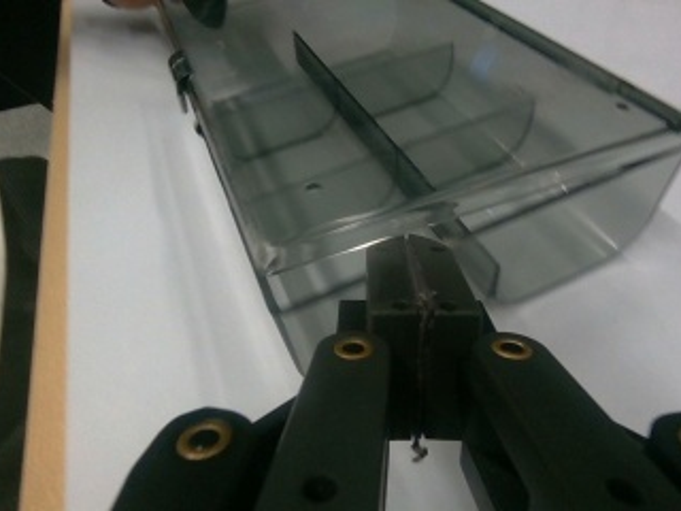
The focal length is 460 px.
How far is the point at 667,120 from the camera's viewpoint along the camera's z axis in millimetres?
124

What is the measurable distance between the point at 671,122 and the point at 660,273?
0.168ft

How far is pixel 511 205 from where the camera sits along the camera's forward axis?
11.5 centimetres

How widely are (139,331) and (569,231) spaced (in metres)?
0.14

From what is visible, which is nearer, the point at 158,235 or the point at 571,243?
the point at 571,243

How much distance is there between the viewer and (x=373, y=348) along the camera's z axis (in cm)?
7.0

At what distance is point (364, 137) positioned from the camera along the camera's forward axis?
204 mm

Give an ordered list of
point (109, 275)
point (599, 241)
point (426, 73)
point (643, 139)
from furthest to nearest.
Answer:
1. point (426, 73)
2. point (109, 275)
3. point (599, 241)
4. point (643, 139)

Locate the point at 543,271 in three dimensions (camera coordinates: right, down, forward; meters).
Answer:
(0.067, 0.005, 0.150)

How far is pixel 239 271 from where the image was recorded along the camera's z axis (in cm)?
17.3

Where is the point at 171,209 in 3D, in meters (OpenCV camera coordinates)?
(-0.072, -0.020, 0.201)

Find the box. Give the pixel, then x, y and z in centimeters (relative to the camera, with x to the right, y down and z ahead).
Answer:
[418, 137], at (3.5, -5.3, 20.8)

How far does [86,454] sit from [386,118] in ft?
0.58

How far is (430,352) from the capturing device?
7.5 centimetres

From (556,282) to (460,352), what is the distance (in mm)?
91

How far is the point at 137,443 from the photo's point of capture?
134 mm

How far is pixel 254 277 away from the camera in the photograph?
0.556 ft

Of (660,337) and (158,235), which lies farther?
(158,235)
